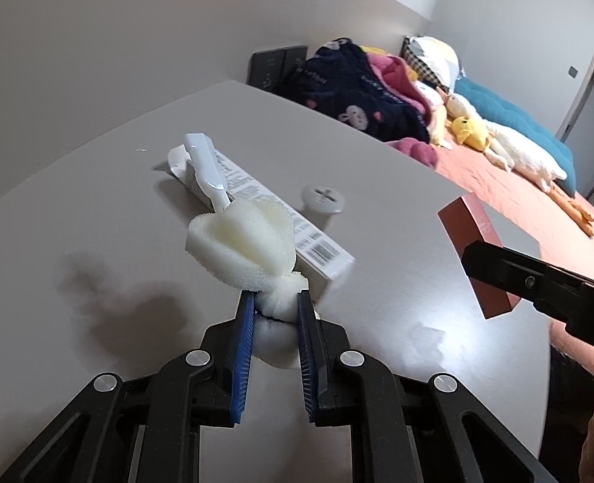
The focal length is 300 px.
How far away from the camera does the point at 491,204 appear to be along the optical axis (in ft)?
2.908

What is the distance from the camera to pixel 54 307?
0.136 meters

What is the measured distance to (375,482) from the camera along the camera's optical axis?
0.137 feet

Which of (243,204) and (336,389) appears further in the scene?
(243,204)

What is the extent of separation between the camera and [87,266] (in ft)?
0.525

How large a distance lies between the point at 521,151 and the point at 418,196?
1357 millimetres

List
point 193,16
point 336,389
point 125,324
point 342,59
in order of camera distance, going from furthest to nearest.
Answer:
point 342,59, point 193,16, point 125,324, point 336,389

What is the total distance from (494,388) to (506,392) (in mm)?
15

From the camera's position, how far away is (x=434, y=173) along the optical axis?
0.330m

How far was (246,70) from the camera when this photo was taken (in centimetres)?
40.9

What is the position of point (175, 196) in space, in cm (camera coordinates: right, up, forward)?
(-9.3, 3.4, 21.7)

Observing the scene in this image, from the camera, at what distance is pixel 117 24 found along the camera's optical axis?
0.186 metres

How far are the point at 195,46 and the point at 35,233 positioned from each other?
10.88 inches

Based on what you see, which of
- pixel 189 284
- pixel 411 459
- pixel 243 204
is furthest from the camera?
pixel 189 284

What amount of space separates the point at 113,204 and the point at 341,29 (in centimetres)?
67.5

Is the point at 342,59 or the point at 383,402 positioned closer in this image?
the point at 383,402

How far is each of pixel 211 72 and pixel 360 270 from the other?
32.4 centimetres

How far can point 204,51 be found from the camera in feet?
1.021

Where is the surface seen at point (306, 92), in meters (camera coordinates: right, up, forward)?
(0.018, 0.254, 0.471)

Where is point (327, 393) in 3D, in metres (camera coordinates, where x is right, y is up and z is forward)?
(0.008, -0.039, 0.070)

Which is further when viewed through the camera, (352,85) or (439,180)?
(352,85)

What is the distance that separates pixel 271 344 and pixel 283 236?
42mm

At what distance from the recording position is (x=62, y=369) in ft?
0.379
